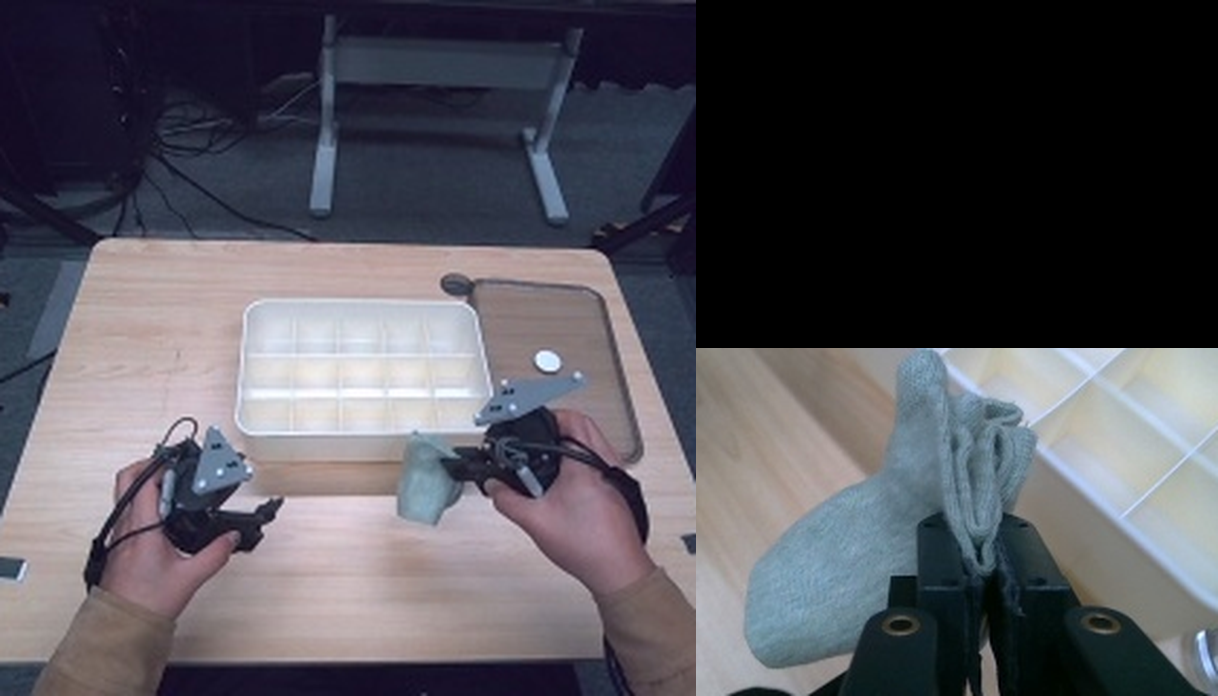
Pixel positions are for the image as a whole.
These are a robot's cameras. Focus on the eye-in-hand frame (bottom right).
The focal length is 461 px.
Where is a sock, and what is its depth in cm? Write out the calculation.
Position in the image: (874, 551)
Endpoints: (804, 662), (995, 399)
Size in the image = √((995 - 804)² + (662 - 399)²) = 325 px
True size ≈ 7.4 cm
Depth = focal length · true size / size in the image = 461 · 7.4 / 325 = 10.5 cm
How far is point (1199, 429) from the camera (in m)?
0.257
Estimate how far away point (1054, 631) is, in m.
0.071
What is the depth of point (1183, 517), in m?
0.228
